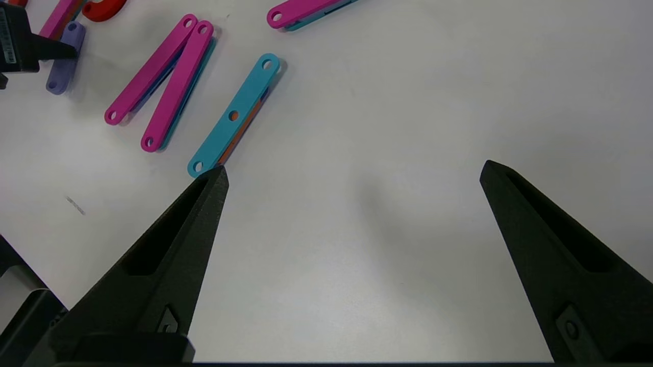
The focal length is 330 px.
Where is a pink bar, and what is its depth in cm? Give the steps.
Position in the image: (189, 61)
Endpoints: (147, 151), (208, 21)
Span in the image = √((208 − 147)² + (151 − 21)²) = 144 px
Real span ≈ 12.8 cm
Distance from the camera = focal length × real span ÷ span in the image = 330 × 12.8 ÷ 144 = 29.3 cm
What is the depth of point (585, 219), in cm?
19.5
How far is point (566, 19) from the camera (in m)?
0.223
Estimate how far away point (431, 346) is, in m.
0.203
